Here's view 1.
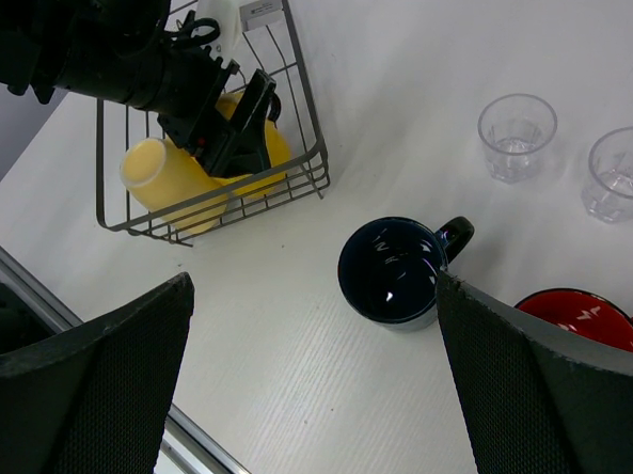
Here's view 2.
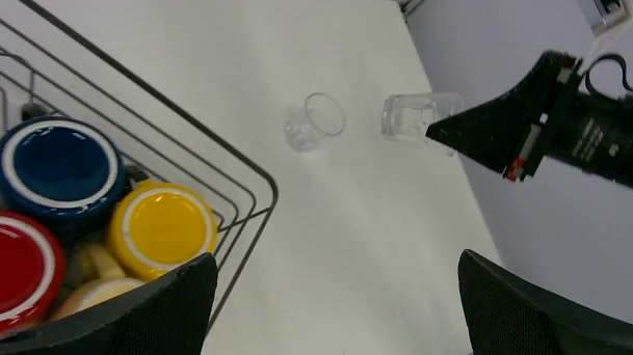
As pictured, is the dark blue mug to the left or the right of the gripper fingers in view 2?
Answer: left
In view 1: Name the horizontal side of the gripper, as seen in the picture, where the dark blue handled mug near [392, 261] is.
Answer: right
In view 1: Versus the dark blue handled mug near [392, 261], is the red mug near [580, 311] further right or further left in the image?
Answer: right
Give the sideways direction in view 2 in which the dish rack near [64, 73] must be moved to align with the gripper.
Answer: right
